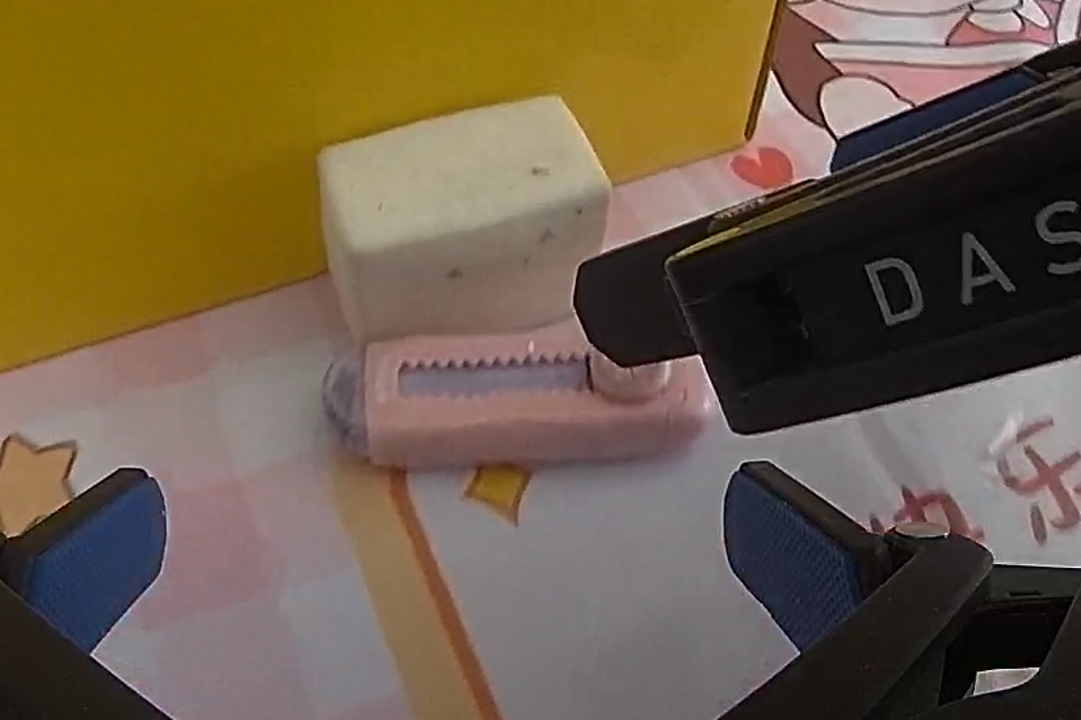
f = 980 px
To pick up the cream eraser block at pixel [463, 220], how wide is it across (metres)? 0.055
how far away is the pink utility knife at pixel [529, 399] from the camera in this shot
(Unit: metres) 0.183
